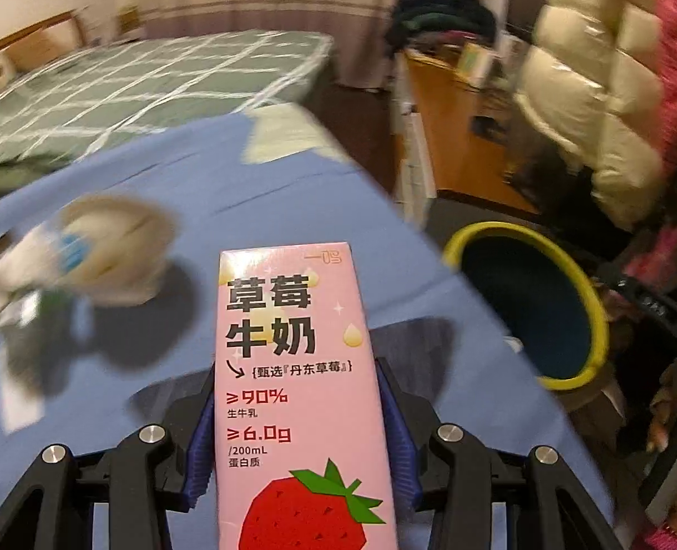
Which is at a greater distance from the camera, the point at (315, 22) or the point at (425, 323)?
the point at (315, 22)
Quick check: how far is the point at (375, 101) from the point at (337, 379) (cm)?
about 292.9 centimeters
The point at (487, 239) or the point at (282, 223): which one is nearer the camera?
the point at (282, 223)
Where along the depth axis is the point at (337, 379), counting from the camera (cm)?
about 9.3 centimeters
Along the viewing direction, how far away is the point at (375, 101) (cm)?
about 259.8 centimeters
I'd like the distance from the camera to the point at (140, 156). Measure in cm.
about 31.4 centimeters
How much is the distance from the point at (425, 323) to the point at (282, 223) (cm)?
about 14.3 centimeters
